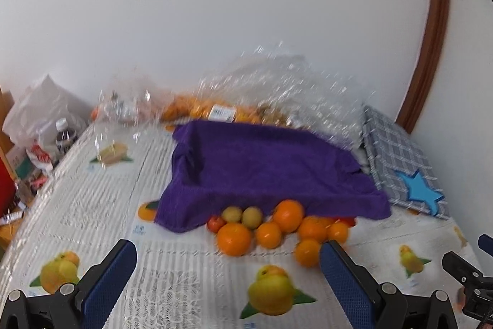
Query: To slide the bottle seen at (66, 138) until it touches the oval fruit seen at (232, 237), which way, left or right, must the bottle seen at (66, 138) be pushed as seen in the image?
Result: right
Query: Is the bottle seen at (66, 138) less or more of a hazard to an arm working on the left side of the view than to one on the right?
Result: more
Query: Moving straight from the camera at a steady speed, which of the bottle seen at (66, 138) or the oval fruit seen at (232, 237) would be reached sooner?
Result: the oval fruit
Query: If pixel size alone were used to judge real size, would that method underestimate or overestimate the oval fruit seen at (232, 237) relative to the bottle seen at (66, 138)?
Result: overestimate
